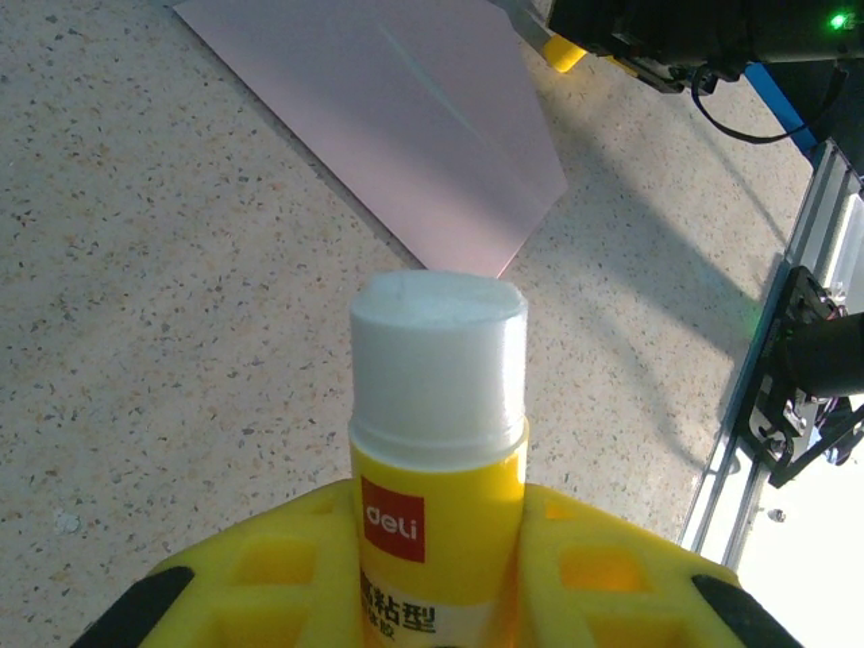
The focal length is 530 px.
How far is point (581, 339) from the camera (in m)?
0.343
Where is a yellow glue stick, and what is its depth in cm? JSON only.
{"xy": [439, 428], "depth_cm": 6.3}
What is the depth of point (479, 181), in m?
0.333
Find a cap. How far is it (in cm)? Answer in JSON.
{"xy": [436, 336], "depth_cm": 6.0}
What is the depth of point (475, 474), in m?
0.065
